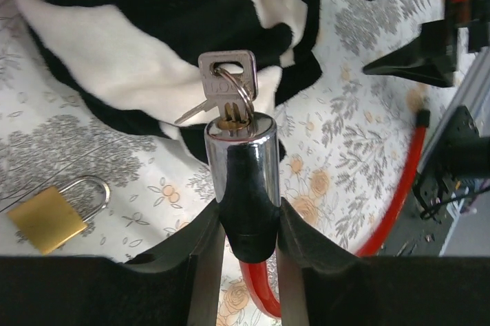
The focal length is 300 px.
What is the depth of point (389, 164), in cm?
39.7
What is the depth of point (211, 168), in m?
0.106
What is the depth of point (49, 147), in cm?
20.8
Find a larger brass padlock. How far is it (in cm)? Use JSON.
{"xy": [48, 221], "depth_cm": 19.6}
